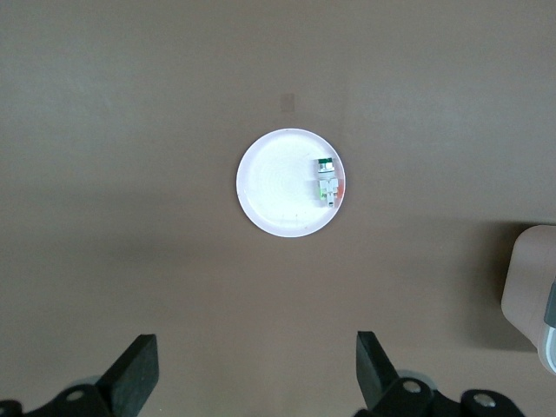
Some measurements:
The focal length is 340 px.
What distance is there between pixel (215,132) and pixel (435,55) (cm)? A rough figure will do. 39 cm.
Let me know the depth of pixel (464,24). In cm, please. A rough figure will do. 55 cm.
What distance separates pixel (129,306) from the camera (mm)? 622 mm.
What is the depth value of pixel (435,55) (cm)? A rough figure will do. 55 cm.
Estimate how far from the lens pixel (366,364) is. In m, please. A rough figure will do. 0.13 m.
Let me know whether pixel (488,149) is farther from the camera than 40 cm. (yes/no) Yes.
